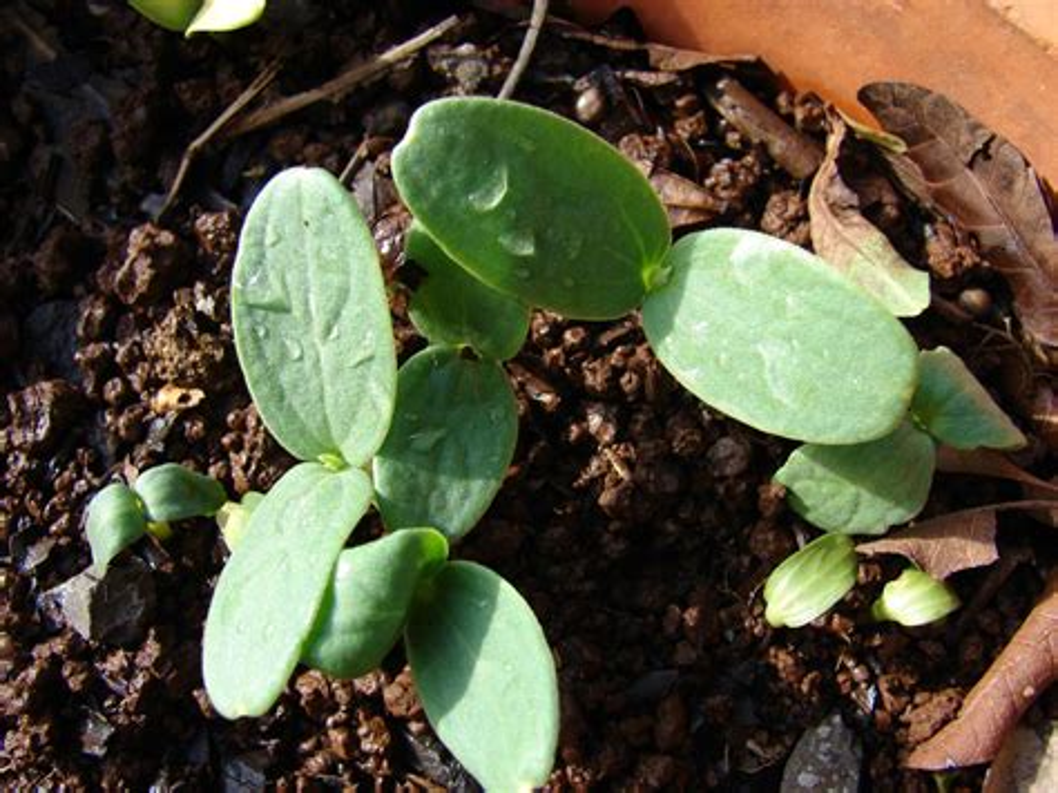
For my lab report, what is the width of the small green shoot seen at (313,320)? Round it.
2 centimetres.
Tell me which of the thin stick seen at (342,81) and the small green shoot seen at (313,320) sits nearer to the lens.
The small green shoot.
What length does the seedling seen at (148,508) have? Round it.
2 centimetres.
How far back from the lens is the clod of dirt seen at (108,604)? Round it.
29 centimetres.
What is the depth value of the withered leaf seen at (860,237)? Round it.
30 centimetres.
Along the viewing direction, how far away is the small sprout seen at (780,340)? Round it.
27 centimetres.
